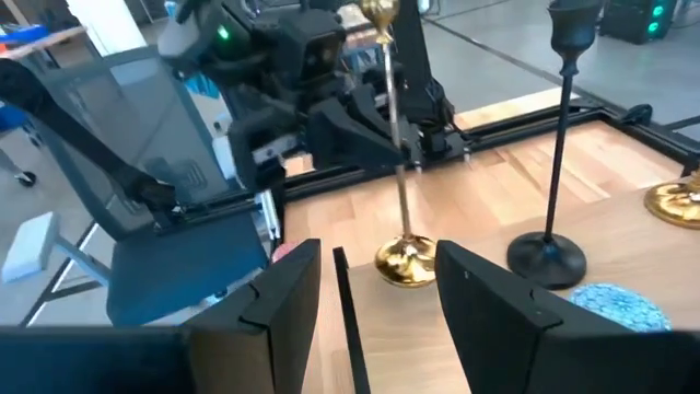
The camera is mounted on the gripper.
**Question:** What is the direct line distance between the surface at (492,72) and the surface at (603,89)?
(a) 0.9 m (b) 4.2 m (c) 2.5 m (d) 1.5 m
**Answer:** (a)

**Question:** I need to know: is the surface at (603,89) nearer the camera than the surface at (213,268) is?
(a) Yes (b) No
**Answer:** (b)

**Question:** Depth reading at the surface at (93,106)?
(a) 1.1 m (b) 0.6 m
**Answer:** (a)

